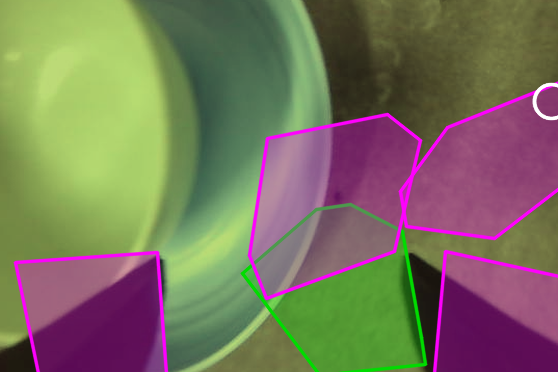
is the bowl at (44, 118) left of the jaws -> yes
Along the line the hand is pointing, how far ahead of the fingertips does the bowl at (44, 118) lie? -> 11.2 centimeters
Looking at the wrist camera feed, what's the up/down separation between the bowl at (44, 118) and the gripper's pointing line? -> up 0.9 centimeters
